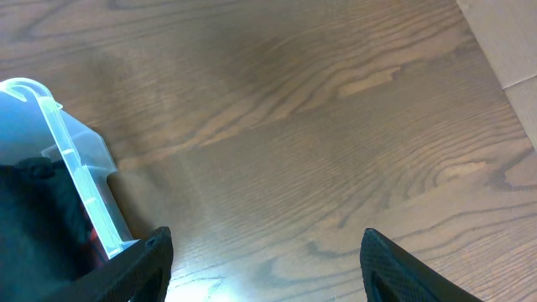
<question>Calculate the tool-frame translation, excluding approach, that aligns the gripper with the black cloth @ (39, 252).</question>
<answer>0.218m left, 0.126m down</answer>
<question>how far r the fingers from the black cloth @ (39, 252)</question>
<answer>0.280m</answer>
